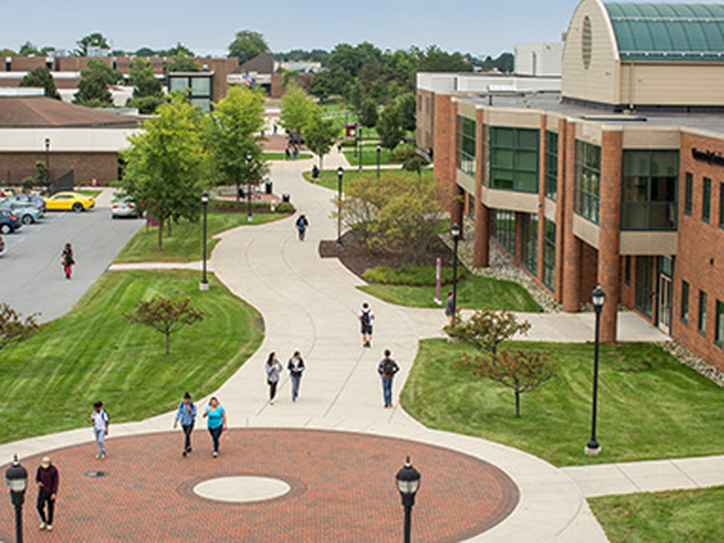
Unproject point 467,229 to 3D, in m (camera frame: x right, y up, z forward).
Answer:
(6.12, 2.41, 71.03)

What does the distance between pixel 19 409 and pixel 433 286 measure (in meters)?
24.6

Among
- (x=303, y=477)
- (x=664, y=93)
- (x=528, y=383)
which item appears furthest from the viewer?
(x=664, y=93)

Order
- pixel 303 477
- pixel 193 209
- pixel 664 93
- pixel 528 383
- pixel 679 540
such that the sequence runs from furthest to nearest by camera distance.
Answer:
pixel 193 209 → pixel 664 93 → pixel 528 383 → pixel 303 477 → pixel 679 540

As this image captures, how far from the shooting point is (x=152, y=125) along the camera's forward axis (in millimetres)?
62714

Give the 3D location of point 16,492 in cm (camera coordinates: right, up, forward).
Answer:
(-506, -324, 1774)

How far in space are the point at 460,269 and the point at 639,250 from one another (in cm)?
1541

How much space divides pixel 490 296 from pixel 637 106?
1022 centimetres

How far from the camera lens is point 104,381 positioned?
3529 centimetres

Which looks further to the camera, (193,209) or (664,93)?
(193,209)

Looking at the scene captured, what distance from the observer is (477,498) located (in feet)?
82.5

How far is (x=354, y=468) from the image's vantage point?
27.3 meters

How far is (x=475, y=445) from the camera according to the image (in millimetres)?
29152

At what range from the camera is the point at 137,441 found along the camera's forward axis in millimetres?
29403

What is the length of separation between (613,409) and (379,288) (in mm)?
19853

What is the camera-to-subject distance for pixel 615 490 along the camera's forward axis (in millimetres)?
25519

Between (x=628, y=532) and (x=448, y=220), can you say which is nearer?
(x=628, y=532)

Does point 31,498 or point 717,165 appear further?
point 717,165

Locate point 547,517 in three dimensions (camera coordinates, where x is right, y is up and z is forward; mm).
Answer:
(3617, -4803, 23986)

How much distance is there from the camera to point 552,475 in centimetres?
2664

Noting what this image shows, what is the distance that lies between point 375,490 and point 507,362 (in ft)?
24.8

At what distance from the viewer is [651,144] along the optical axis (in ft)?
136

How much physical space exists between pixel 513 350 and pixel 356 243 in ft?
82.0
